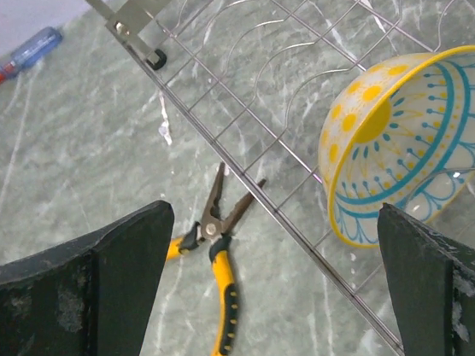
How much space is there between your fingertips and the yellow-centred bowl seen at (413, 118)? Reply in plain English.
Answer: The distance separating the yellow-centred bowl seen at (413, 118) from the fingertips is 14 cm.
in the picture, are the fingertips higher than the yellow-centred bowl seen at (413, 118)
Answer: No.
